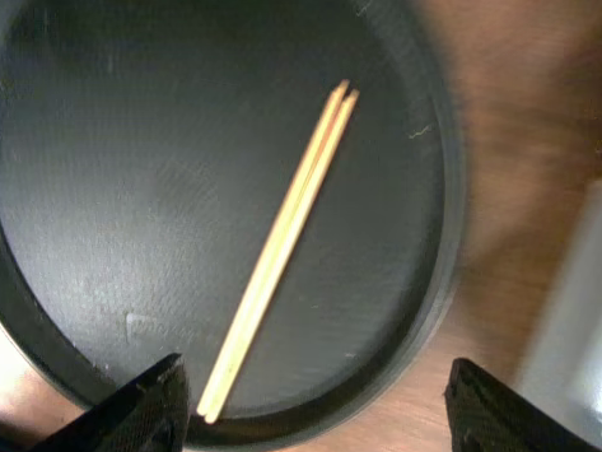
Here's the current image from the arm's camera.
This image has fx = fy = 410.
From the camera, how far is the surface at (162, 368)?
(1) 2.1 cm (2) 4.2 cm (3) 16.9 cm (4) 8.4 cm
4
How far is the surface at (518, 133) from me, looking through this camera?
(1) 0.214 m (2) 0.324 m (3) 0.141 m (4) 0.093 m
1
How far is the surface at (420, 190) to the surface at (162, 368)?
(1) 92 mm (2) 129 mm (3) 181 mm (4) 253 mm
3
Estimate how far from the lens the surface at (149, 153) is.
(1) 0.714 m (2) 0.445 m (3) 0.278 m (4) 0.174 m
3
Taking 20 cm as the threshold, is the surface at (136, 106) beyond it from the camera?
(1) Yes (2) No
1
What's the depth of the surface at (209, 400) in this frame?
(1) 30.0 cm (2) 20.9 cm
1
